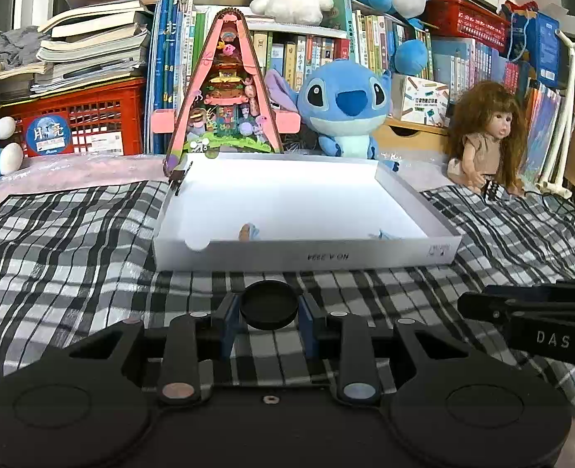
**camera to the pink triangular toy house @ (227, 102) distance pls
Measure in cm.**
40.3

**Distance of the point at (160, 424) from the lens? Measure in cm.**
4.7

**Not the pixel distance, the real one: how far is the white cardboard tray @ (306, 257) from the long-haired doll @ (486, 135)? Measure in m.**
0.502

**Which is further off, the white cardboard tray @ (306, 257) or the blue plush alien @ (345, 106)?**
blue plush alien

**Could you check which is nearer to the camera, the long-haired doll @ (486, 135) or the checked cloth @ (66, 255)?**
checked cloth

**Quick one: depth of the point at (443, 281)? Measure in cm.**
27.7

